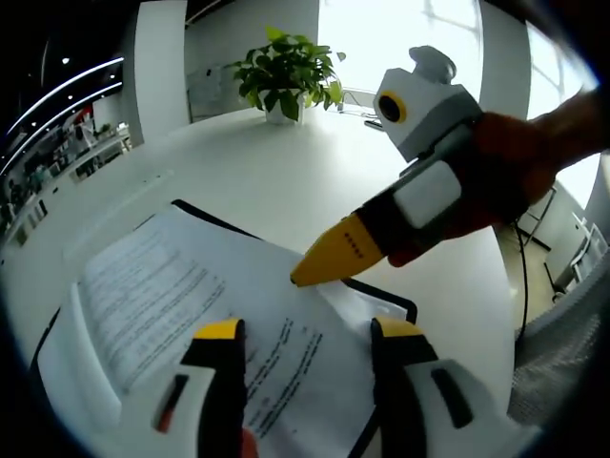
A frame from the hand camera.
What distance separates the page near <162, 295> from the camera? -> about 125 mm
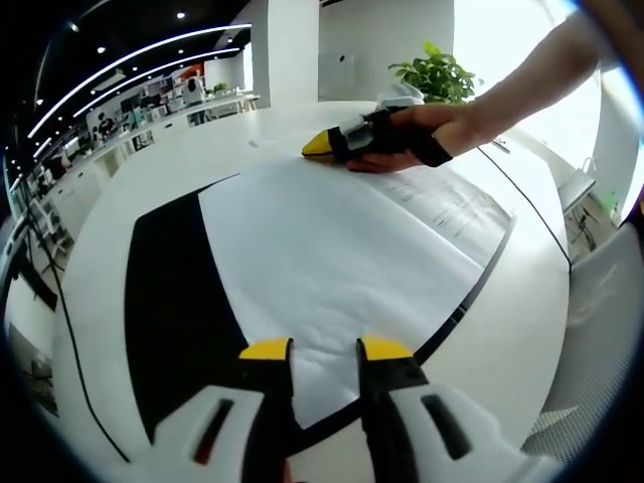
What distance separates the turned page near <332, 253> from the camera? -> about 175 mm
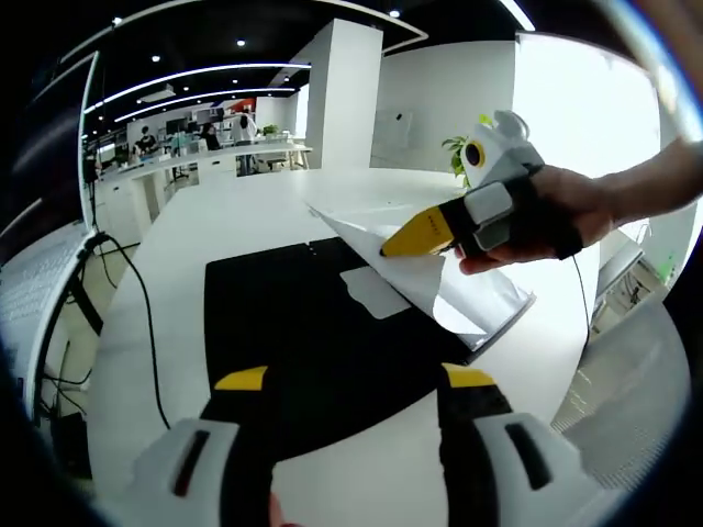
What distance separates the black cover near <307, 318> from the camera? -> about 261 mm
